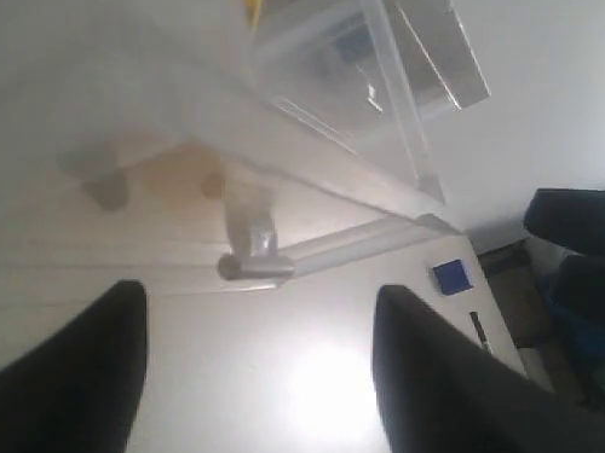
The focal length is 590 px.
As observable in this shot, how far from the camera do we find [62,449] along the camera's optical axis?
73mm

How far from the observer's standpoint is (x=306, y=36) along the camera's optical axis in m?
0.252

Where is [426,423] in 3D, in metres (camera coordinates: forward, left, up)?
(0.098, -0.019, -0.031)

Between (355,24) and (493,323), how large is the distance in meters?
1.687

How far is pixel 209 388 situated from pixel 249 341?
7.7 cm

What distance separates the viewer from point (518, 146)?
1.369 meters

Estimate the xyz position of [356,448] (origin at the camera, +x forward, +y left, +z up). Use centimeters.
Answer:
(58.3, -5.0, -21.0)

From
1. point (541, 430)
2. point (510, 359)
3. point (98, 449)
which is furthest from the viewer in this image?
point (510, 359)

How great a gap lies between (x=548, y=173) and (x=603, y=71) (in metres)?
0.573

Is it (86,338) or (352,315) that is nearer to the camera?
(86,338)

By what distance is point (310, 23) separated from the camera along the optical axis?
9.59 inches

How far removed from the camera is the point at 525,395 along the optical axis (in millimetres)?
81

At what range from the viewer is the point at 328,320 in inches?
25.66

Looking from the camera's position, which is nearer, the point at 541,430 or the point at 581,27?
the point at 541,430

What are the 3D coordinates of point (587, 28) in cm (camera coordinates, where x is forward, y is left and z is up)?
(91.9, -43.3, 30.3)

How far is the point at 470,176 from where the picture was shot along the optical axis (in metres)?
1.487

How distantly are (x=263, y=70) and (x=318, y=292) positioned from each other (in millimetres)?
416

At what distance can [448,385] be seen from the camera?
0.088 m

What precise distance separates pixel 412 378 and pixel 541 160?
1525 millimetres

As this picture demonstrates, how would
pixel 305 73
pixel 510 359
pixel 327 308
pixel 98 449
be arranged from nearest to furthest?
1. pixel 98 449
2. pixel 305 73
3. pixel 327 308
4. pixel 510 359

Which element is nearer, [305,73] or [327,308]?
[305,73]

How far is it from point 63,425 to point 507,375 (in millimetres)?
60

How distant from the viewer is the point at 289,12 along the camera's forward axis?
233mm
